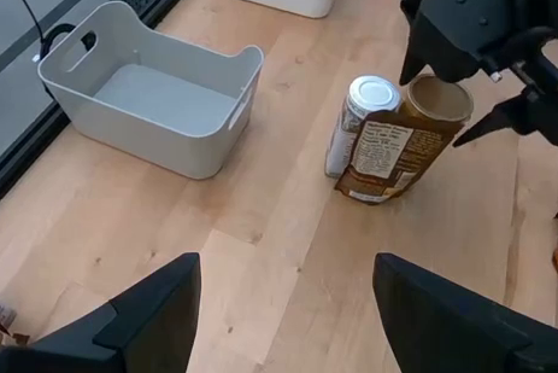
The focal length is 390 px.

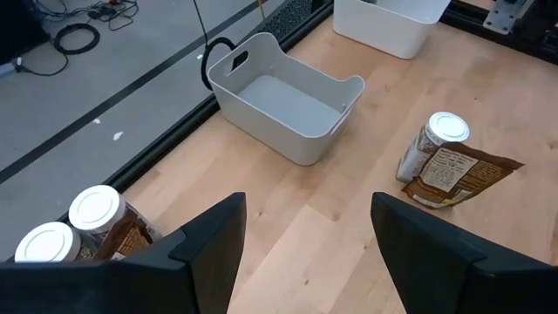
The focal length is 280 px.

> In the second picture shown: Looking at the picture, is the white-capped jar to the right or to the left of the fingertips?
Right.
